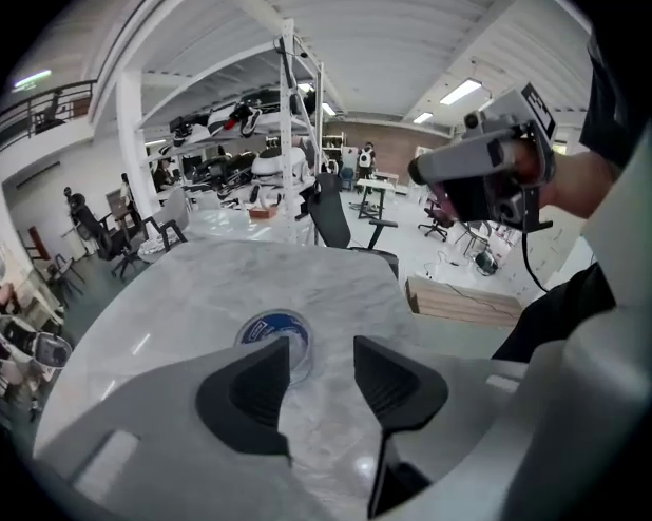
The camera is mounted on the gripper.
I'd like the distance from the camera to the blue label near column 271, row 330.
201 mm
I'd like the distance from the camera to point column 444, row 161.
102 mm
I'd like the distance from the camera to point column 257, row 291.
290 mm
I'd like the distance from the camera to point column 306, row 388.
165 mm
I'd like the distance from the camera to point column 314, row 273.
335 mm
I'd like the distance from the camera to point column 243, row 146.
4692 mm
